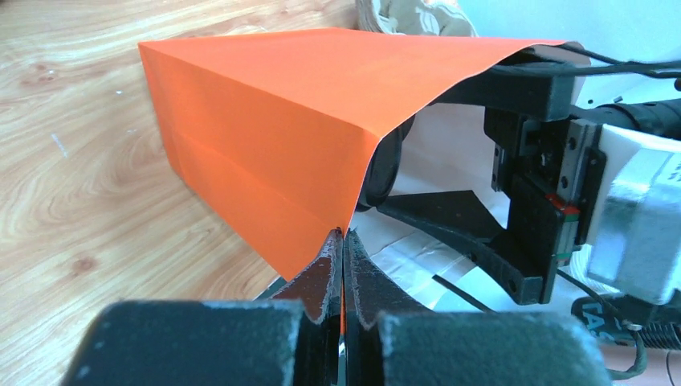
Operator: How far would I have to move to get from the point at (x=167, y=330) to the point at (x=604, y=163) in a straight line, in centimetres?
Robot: 17.9 centimetres
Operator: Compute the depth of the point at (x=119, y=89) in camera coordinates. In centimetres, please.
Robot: 32.8 centimetres
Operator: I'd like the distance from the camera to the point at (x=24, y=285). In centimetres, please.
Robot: 25.8 centimetres
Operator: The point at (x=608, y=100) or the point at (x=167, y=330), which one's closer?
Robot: the point at (x=167, y=330)
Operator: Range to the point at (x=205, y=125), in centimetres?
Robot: 21.3 centimetres
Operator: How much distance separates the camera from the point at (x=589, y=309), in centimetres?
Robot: 55.0 centimetres
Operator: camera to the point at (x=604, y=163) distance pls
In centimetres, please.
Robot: 15.2 centimetres
